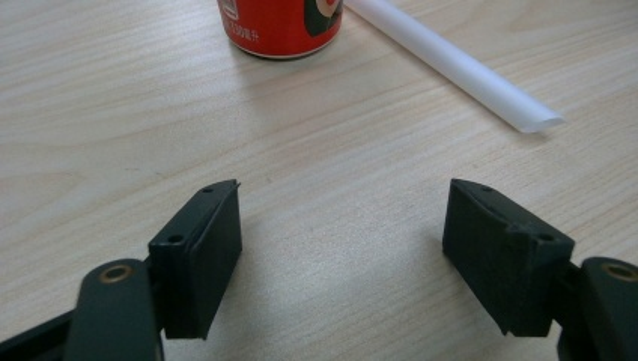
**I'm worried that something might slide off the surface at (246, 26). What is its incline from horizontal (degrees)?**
~88°

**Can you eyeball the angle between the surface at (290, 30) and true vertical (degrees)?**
~4°

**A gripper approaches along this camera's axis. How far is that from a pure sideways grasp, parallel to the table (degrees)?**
~59°

